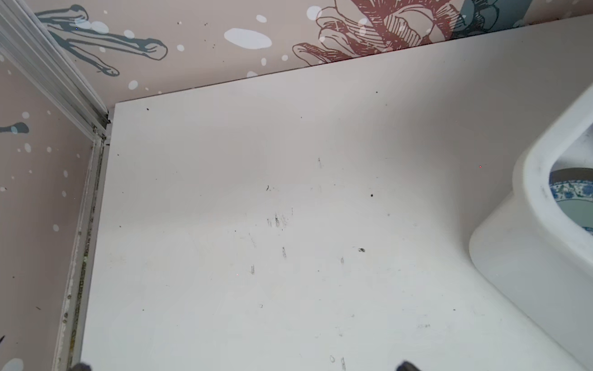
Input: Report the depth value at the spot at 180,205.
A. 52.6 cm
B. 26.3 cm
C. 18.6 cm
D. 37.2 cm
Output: D.
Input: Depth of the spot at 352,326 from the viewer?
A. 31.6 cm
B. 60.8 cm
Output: A.
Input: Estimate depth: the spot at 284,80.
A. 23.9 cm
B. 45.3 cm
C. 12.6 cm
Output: B.
